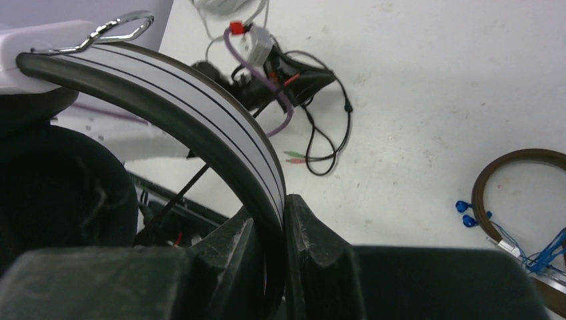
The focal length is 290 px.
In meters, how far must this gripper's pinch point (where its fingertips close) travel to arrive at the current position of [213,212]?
0.55

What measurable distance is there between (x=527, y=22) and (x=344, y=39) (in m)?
0.29

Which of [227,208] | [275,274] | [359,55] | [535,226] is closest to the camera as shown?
[275,274]

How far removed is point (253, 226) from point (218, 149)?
27 mm

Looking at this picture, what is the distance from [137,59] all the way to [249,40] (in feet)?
1.08

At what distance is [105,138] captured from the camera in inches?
14.99

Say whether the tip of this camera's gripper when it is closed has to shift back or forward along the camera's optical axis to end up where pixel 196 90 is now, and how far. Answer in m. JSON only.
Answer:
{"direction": "back", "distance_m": 0.049}

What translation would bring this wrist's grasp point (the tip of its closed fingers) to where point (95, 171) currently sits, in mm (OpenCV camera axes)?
(-104, -11, 17)

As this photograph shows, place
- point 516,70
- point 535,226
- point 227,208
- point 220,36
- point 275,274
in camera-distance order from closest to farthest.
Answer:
point 275,274
point 535,226
point 516,70
point 227,208
point 220,36

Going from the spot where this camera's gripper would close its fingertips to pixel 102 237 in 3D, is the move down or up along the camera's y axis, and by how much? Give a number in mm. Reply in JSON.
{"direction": "down", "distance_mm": 27}

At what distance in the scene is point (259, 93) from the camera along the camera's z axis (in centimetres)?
46.8

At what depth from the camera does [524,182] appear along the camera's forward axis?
42.3cm

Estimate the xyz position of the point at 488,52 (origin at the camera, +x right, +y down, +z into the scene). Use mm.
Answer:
(337, -174, 465)

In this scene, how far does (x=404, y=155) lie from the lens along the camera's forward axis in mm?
502

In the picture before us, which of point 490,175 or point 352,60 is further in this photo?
point 352,60

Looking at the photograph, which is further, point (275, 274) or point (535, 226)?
point (535, 226)

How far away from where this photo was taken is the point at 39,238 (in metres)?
0.15

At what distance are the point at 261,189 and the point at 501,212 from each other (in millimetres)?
480

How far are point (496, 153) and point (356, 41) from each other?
12.39 inches

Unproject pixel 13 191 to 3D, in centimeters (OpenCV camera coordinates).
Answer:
(-13.2, 1.6, 14.1)

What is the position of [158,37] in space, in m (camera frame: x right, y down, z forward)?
(-0.352, -0.351, 0.827)

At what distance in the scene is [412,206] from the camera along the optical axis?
0.48 metres

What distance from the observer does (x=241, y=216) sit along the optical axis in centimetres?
10.2

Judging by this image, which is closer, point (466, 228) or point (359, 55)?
point (466, 228)

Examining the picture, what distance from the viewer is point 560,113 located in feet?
1.36

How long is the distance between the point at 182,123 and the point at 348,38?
1.845ft

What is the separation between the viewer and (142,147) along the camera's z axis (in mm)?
422
